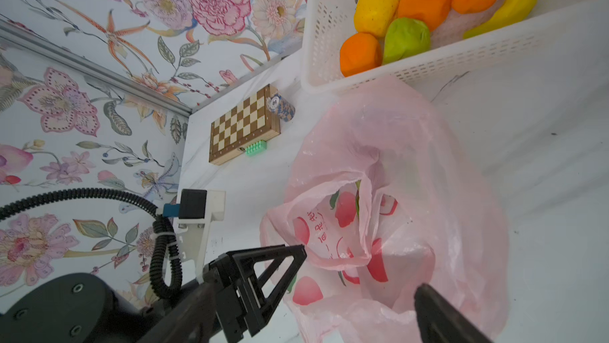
how far in front of the tool tip is the yellow fruit at (377, 7), along the approach
Use a full sentence.
The forward distance from the fingertips along the gripper's axis to the yellow fruit at (377, 7) is 0.365 metres.

Tell me whether the pear-shaped green fruit at (408, 32) sits left of the fingers.
No

How close are the fingertips to the banana, distance-wise? Tell me briefly.
The banana lies roughly 0.402 metres from the fingertips.

how far ahead along the gripper direction is the pear-shaped green fruit at (408, 32)
Use a full sentence.
Only counting the approach direction, the pear-shaped green fruit at (408, 32) is forward of the fingertip plane by 0.302 metres.

What planar nudge makes the fingers point straight at the yellow fruit at (377, 7)? Use a full sentence.
Centering the claw on the yellow fruit at (377, 7) means moving it 0.098 metres right and 0.148 metres up.

